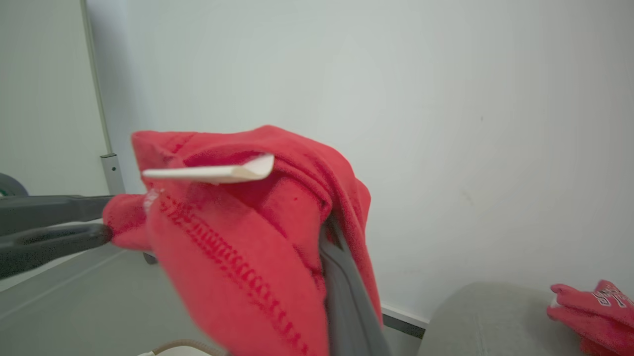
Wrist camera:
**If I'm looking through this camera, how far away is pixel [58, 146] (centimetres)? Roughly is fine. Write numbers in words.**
Sixty-two centimetres.

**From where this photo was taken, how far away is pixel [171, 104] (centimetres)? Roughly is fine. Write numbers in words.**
Eighty centimetres.

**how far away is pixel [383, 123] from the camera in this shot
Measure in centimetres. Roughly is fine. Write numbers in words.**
Fifty-two centimetres.

